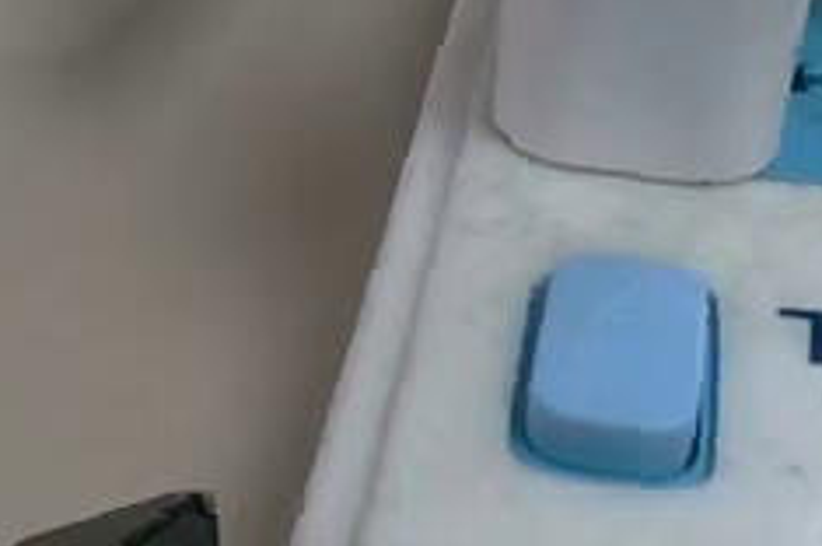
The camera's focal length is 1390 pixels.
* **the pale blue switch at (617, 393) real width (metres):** 0.011
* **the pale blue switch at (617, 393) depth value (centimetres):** 8.5
